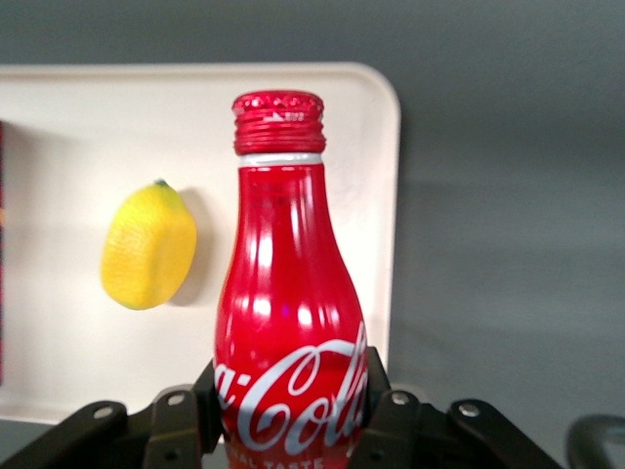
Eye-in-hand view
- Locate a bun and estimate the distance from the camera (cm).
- Not in this picture.
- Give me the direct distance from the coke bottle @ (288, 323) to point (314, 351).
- 1.0 cm.
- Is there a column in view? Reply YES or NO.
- NO.
